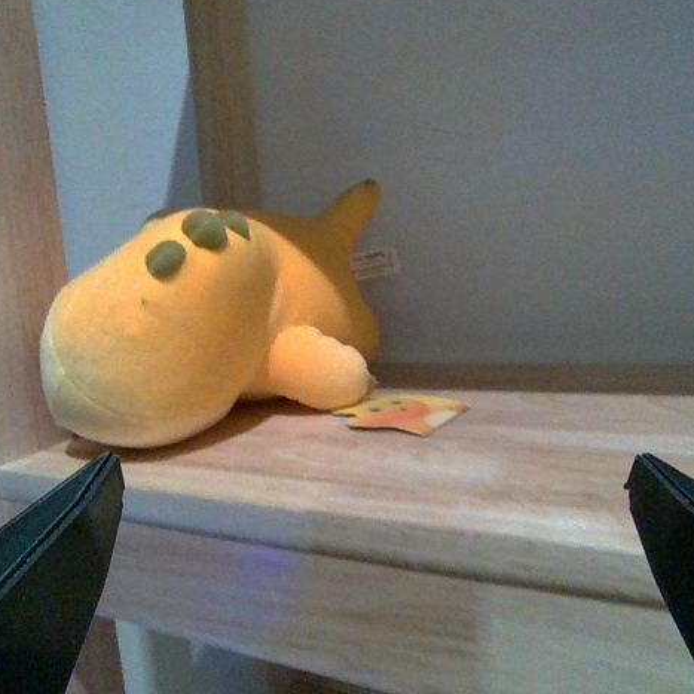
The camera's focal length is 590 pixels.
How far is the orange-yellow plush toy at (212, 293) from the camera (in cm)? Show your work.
Physical size ~ 10.5 cm
Endpoints: (198, 209), (231, 408)
Size in pixels = sqrt((231 - 198)**2 + (408 - 209)**2) = 202 px
Distance = focal length * physical size / size in pixels = 590 * 10.5 / 202 = 30.7 cm
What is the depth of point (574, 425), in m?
0.296
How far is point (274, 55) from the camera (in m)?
0.523
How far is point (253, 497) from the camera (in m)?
0.238
